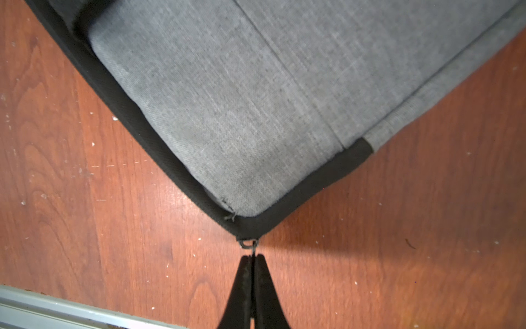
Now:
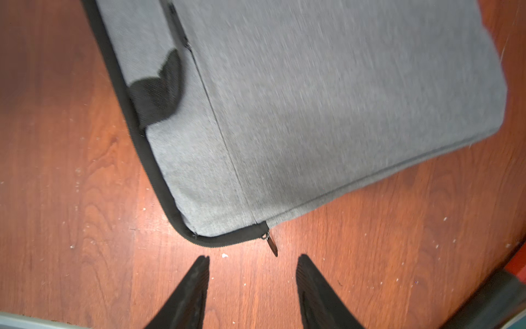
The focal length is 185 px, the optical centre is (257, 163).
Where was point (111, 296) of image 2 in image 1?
[79, 263]
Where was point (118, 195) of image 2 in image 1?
[57, 127]
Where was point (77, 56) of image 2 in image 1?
out of view
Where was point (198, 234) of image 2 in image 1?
moved
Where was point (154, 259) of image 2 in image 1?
[118, 215]
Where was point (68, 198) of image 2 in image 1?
[3, 138]
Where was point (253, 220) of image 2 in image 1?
moved
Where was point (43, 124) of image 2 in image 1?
out of view
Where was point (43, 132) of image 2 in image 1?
out of view
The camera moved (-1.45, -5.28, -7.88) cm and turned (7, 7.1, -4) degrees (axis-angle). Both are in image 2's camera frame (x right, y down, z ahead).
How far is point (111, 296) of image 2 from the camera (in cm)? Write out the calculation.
In image 1: (79, 263)
Lens distortion: small, but non-square pixels can throw off triangulation
Depth by eye ≈ 20.9 cm
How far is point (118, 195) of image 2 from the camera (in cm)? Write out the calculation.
In image 1: (57, 127)
Lens distortion: small
With the camera's turn undone = (57, 127) rotated by (-7, -7.1, 4) degrees = (8, 130)
Disparity in x = 8 - 118 = -110 px
Pixels from centre = 8 - 257 = -249 px
Depth = (focal length * move right - pixels from centre * move ahead) / disparity = (185 * (-1.45) - (-249) * (-7.88)) / (-110) = (-268.25 - 1962.12) / (-110) = -2230.37 / (-110) = 20.3 cm
